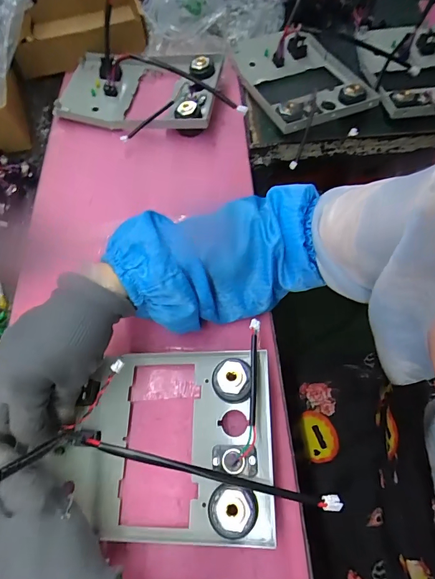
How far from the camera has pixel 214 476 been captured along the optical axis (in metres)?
0.269

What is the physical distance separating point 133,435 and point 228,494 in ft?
0.341

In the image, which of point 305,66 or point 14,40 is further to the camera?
point 305,66

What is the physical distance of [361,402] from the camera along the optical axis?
0.498m

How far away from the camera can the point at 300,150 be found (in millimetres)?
519

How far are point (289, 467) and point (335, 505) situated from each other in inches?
2.45

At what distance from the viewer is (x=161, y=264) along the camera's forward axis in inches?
11.43

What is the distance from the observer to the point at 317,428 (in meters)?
0.497

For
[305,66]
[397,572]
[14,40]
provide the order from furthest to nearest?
[305,66] > [14,40] > [397,572]

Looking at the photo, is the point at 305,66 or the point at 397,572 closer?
the point at 397,572

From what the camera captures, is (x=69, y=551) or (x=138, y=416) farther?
(x=138, y=416)

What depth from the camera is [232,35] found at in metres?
0.610

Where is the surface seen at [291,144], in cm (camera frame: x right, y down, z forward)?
(10.6, -20.6, 51.2)

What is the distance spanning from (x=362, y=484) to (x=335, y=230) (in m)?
0.347

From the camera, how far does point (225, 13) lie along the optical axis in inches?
23.93

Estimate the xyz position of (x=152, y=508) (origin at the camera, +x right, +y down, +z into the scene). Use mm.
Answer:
(-55, 186, 305)

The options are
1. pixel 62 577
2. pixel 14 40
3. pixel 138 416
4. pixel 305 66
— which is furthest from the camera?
pixel 305 66

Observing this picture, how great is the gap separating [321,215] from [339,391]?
0.293 meters

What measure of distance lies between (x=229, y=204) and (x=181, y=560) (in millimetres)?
310

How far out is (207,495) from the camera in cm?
29.6

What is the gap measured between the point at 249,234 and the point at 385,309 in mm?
138

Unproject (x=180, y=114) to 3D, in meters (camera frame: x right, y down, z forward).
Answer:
(-0.051, -0.240, 0.494)

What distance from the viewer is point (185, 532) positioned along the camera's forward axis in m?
0.290
